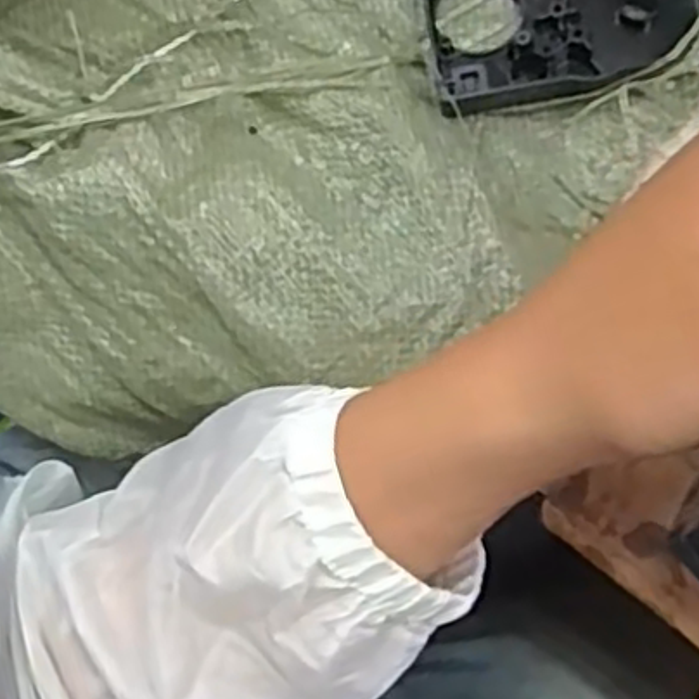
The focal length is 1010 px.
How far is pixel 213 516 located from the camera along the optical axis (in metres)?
0.29

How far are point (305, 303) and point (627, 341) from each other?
0.15 m

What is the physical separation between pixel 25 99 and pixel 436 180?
0.16 metres

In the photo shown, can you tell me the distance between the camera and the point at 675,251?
0.742 ft

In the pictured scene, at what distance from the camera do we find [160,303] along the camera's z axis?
14.65 inches

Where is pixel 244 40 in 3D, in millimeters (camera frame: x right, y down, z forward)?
(-40, -116, 379)

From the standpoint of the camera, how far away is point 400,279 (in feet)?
1.16

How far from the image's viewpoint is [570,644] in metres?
0.50

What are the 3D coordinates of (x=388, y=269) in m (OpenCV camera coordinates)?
(0.014, -0.028, 0.357)

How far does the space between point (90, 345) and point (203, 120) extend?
97 mm

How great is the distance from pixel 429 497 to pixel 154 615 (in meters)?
0.09

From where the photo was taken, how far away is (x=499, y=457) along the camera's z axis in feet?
0.85

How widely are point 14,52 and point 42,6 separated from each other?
0.92 inches

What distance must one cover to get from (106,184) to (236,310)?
2.49 inches

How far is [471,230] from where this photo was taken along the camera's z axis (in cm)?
35.6

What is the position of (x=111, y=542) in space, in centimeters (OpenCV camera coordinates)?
(-8.0, 6.5, 33.8)

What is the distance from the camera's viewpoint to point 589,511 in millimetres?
340

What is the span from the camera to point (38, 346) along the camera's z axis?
39.5 cm
